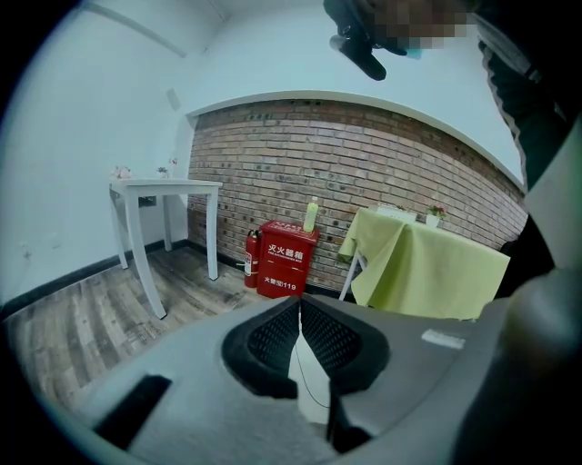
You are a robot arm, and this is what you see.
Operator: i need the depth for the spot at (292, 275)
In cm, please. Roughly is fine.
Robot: Roughly 83 centimetres.
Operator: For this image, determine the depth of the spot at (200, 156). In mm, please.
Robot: It's roughly 1064 millimetres from the lens.
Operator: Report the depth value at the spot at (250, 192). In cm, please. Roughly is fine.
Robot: Somewhere near 100 centimetres.
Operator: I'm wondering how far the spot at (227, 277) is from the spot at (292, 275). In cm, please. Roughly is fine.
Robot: I get 59 centimetres.
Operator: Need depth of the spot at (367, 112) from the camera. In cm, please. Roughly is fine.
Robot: Roughly 67 centimetres.
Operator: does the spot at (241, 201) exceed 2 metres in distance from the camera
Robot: No.
